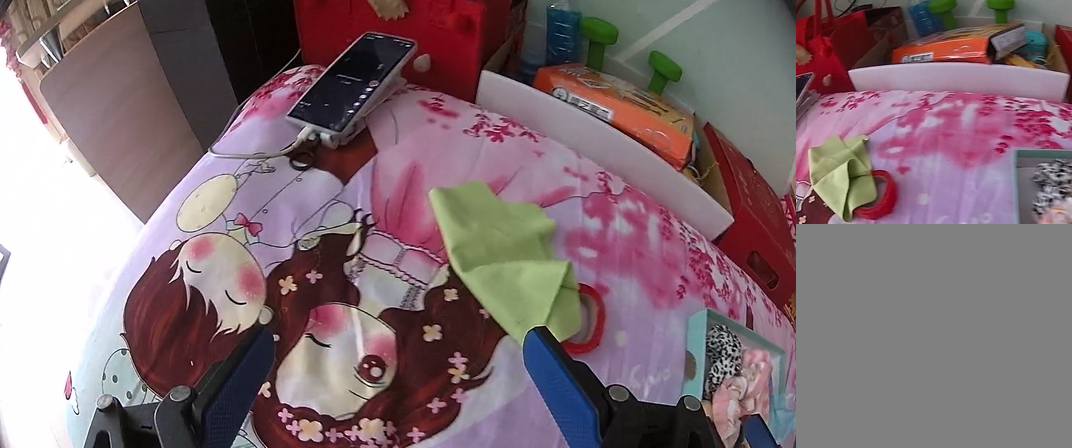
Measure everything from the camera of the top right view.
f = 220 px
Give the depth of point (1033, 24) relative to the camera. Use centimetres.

53

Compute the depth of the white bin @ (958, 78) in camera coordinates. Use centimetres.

36

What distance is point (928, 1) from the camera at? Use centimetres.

55

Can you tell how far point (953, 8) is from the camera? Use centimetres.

52

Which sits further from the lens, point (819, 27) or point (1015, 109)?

point (819, 27)

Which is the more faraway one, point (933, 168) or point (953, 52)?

point (953, 52)

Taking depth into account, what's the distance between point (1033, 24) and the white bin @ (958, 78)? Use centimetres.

35

